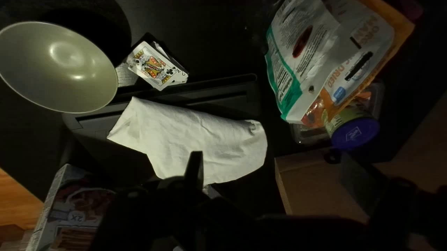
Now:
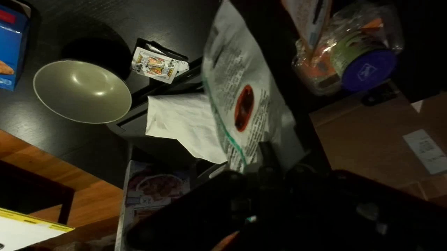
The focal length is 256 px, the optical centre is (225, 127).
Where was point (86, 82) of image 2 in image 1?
[63, 59]
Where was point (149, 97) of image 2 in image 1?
[134, 98]
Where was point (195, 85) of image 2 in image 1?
[187, 100]
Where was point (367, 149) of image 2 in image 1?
[326, 203]
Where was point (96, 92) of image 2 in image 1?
[71, 75]
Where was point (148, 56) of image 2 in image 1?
[150, 54]
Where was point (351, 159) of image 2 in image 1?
[311, 210]
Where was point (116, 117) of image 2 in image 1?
[84, 110]
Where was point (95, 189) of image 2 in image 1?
out of view
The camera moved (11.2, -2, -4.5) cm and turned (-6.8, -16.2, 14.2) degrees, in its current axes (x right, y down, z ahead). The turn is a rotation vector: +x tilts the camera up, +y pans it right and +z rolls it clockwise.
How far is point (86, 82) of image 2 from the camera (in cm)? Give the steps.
In image 1: (63, 59)
Lens distortion: small
Without the rotation = (63, 59) rotated by (6.8, 16.2, -14.2) degrees = (134, 67)
Parallax in x = 134 − 86 = 48 px
Pixels from centre = 134 − 225 = -91 px
Depth = (focal length × move right − pixels from centre × move ahead) ÷ parallax = (256 × 11.2 − (-91) × (-4.5)) ÷ 48 = (2867.2 − 409.5) ÷ 48 = 2457.7 ÷ 48 = 51.2 cm
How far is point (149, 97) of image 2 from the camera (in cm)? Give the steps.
In image 1: (134, 98)
Lens distortion: small
Without the rotation = (134, 98) rotated by (6.8, 16.2, -14.2) degrees = (201, 83)
Parallax in x = 201 − 149 = 52 px
Pixels from centre = 201 − 225 = -24 px
Depth = (focal length × move right − pixels from centre × move ahead) ÷ parallax = (256 × 11.2 − (-24) × (-4.5)) ÷ 52 = (2867.2 − 108) ÷ 52 = 2759.2 ÷ 52 = 53.1 cm
